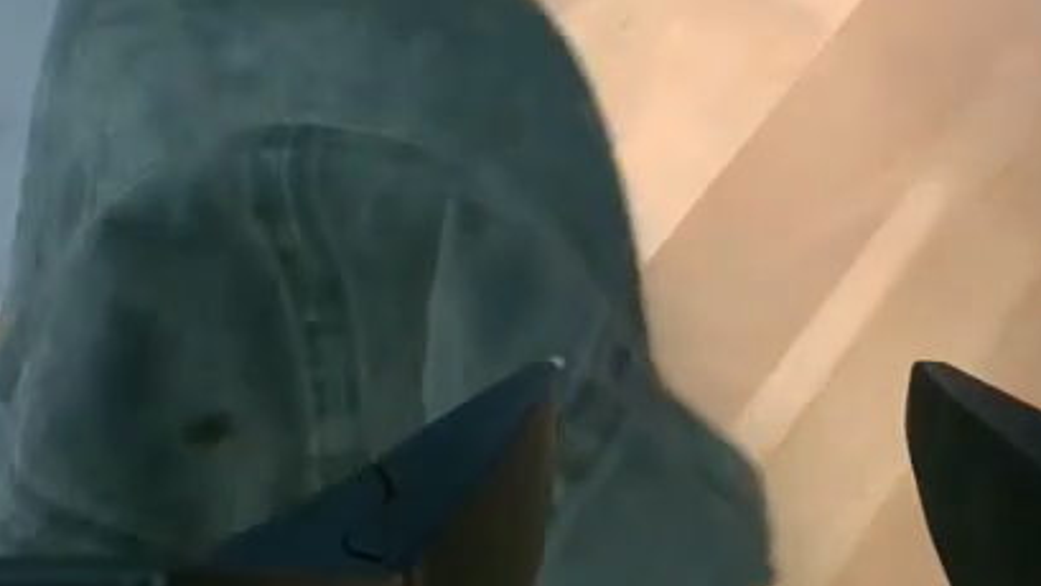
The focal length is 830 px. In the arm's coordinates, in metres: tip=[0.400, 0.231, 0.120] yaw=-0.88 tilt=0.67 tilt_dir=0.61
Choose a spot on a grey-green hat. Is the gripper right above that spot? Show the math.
Grey-green hat: pixel (296, 228)
Spot straight below the gripper: (656, 458)
Offset right in the picture ≈ -0.084 m
Offset up in the picture ≈ 0.050 m
Picture right, in the arm's axes = (cos(yaw), sin(yaw)) = (cos(-0.88), sin(-0.88)) = (0.637, -0.771)
Picture up, in the arm's axes = (-sin(yaw), cos(yaw)) = (0.771, 0.637)
Move = offset right * picture right + offset up * picture up = -0.084 * (0.637, -0.771) + 0.050 * (0.771, 0.637) = (-0.015, 0.097) m
Target = tip + move = (0.400, 0.231) + (-0.015, 0.097) = (0.385, 0.328) m
Length of the move = sqrt((-0.015)^2 + 0.097^2) = 0.098 m
Lined up (within 0.02 m)? 0.098 >= 0.02, so no
